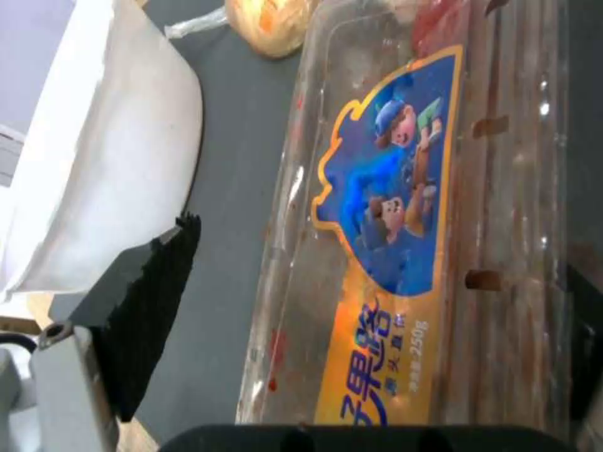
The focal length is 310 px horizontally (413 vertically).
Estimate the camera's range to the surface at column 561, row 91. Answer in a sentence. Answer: I'd estimate 0.110 m.
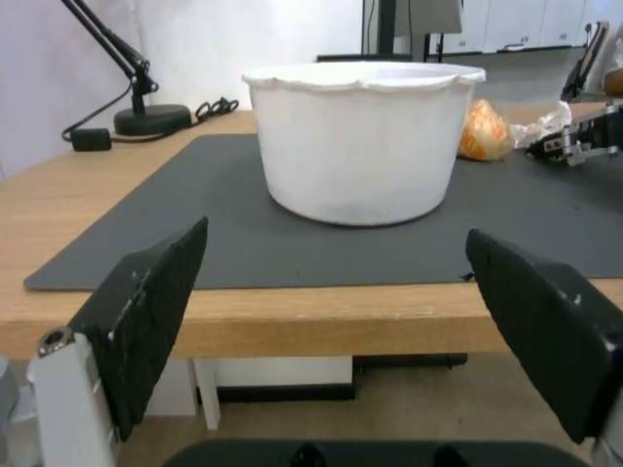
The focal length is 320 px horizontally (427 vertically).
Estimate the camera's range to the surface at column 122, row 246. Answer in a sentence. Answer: I'd estimate 0.251 m.
